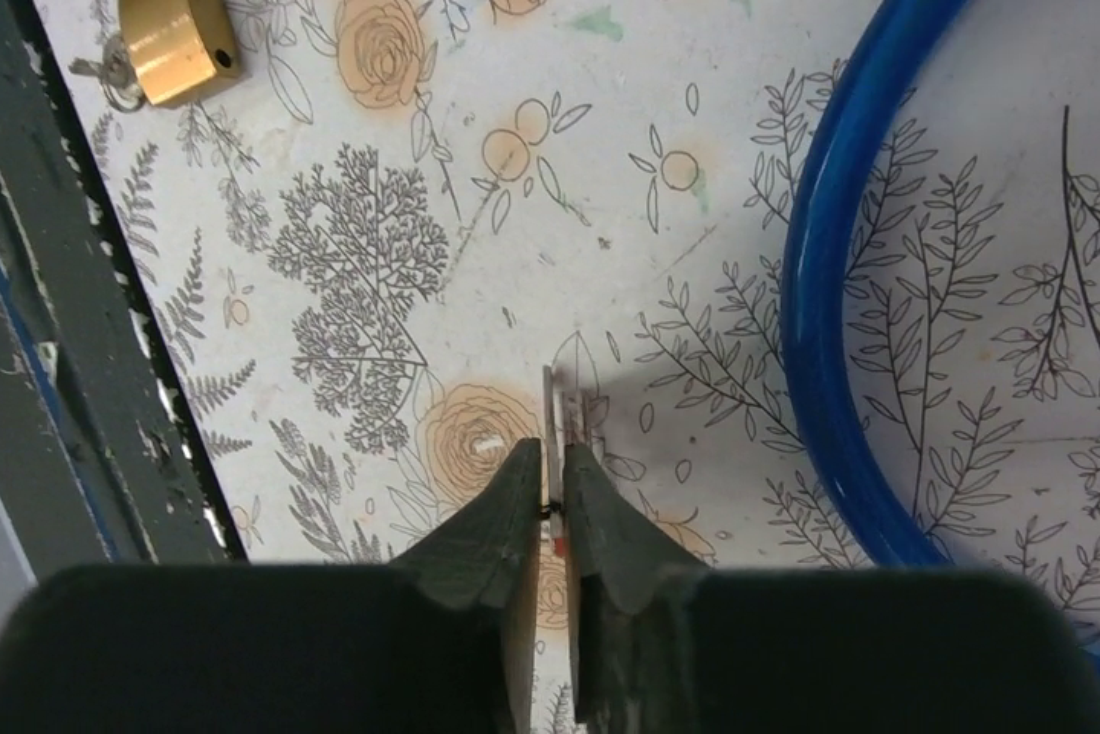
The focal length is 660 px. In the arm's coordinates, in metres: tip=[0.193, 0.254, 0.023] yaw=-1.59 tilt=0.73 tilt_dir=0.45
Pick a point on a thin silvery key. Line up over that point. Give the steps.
Thin silvery key: at (552, 428)
Spot straight below the gripper: (560, 449)
Offset right in the picture: about -0.006 m
Offset up in the picture: about 0.001 m
Picture right, in the arm's axes = (cos(yaw), sin(yaw)) = (cos(-1.59), sin(-1.59)) = (-0.019, -1.000)
Picture up, in the arm's axes = (-sin(yaw), cos(yaw)) = (1.000, -0.019)
Move = offset right * picture right + offset up * picture up = -0.006 * (-0.019, -1.000) + 0.001 * (1.000, -0.019) = (0.001, 0.006) m
Target = tip + move = (0.193, 0.254) + (0.001, 0.006) = (0.194, 0.260) m
Distance to move = sqrt(0.001^2 + 0.006^2) = 0.006 m
Lined up already (within 0.02 m)? 0.006 < 0.02, so yes
